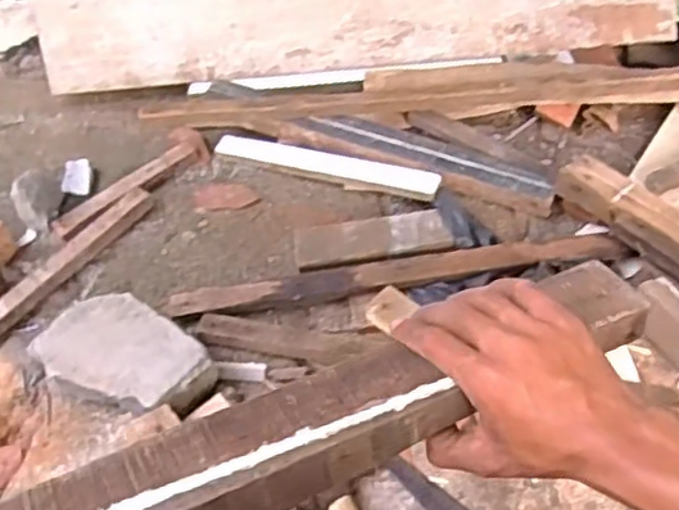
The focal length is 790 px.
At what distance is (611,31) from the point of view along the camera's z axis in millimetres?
1221

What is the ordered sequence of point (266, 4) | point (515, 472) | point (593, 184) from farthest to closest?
point (266, 4) > point (593, 184) > point (515, 472)

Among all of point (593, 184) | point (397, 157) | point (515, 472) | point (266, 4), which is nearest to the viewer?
point (515, 472)

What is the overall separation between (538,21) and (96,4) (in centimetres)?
70.2

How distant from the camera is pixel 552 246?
104.2cm

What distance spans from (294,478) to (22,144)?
1.071 metres

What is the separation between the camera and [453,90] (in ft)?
3.897

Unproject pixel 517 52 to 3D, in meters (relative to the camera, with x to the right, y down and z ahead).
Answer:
(0.282, -0.319, 1.247)

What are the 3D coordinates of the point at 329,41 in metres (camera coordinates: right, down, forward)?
(-0.016, -0.344, 1.291)

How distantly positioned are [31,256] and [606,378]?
95.3 cm

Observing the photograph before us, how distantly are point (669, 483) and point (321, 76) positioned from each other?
3.203 feet

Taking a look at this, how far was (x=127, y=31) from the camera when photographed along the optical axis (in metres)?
1.302

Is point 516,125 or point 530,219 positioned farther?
point 516,125

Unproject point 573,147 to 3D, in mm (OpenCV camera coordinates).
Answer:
(355, -163, 1191)

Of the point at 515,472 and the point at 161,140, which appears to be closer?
the point at 515,472

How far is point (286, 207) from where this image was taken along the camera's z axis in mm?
1176

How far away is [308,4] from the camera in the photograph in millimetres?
1274

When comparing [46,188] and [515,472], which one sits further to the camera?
[46,188]

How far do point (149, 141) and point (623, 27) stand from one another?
2.515 ft

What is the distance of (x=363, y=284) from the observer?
3.426ft

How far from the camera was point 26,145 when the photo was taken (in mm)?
1318

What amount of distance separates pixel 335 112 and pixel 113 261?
0.395 metres

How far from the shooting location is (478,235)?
1093mm
